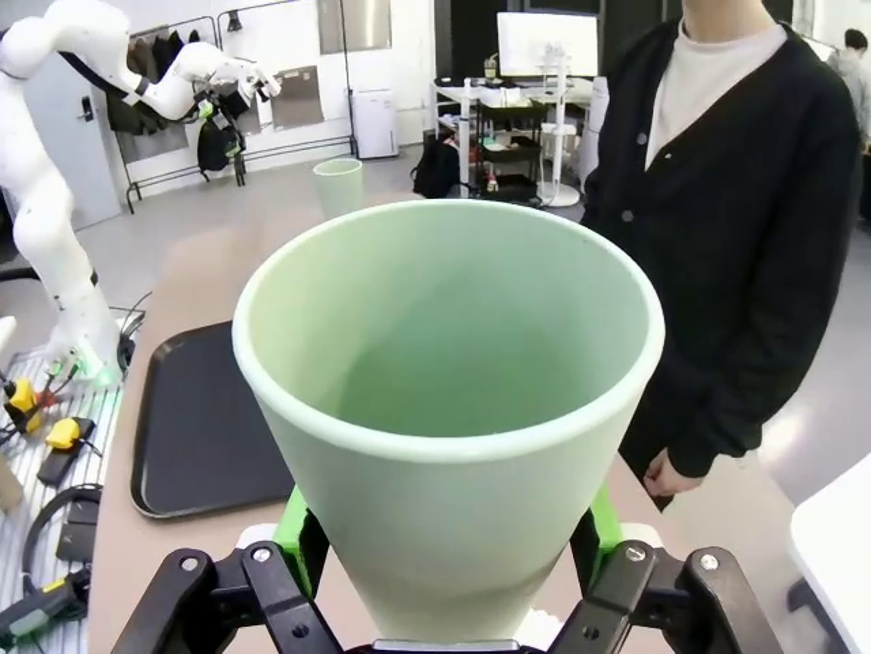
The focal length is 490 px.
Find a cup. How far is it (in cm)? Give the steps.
Location: (336, 176)
Edge pixels: (317, 191), (363, 183)
Size in pixels = sqrt((363 - 317)^2 + (191 - 183)^2) = 47 px
Physical size ≈ 8.2 cm
Depth = focal length * physical size / size in pixels = 490 * 8.2 / 47 = 85.5 cm
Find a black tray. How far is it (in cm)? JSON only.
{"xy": [207, 455], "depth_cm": 52.6}
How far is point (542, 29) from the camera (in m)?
2.571
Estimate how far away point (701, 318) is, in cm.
58.7
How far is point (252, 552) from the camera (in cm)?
9.6
